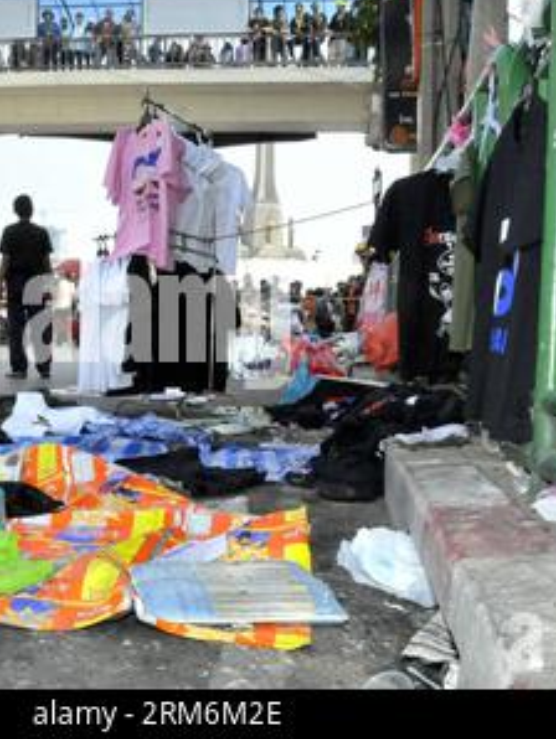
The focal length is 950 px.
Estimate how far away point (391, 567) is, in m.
2.619
